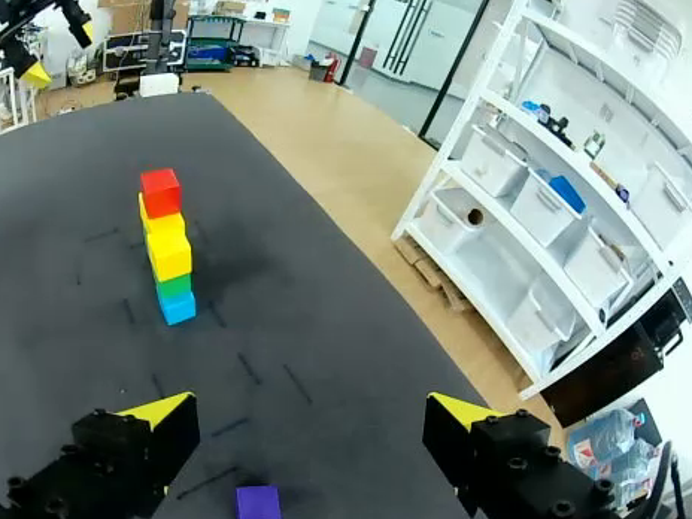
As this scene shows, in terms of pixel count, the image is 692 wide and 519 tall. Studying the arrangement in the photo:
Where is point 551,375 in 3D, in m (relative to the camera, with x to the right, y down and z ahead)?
(0.969, 0.507, 1.170)

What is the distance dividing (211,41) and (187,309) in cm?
377.8

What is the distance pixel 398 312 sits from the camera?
0.383 m

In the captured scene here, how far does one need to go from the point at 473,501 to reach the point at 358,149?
253.9cm

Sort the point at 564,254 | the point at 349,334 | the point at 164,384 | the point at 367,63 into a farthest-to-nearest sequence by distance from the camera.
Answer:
the point at 367,63 → the point at 564,254 → the point at 349,334 → the point at 164,384

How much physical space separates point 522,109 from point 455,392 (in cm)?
141.7

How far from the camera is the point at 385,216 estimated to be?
74.37 inches

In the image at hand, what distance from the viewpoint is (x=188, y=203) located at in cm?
38.8

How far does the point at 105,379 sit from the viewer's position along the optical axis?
0.202m

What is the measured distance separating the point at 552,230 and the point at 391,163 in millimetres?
1591

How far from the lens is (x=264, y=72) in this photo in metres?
3.297

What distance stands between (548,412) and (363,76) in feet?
12.558

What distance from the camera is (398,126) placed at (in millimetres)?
3258

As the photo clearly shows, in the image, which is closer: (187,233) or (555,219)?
(187,233)

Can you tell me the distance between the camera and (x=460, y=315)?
153.9 cm

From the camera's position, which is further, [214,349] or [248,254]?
[248,254]

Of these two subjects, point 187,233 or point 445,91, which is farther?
point 445,91

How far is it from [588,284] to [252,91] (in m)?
3.072

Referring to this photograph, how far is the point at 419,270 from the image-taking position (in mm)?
1629

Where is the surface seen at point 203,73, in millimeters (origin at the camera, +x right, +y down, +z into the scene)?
(-1518, -2118, 2807)

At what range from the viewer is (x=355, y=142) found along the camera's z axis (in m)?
2.507

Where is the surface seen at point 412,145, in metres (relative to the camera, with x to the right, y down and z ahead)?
(0.667, -1.141, 2.955)

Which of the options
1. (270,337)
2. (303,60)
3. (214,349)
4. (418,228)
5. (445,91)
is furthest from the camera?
(303,60)
